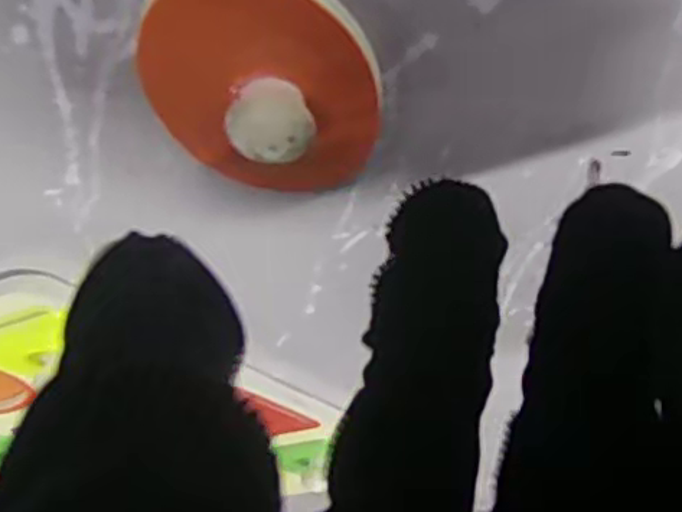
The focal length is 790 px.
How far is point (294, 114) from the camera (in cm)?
12.4
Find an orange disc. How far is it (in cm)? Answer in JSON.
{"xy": [242, 25], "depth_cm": 11.5}
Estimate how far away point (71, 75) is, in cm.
12.9
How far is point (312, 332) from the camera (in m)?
0.214
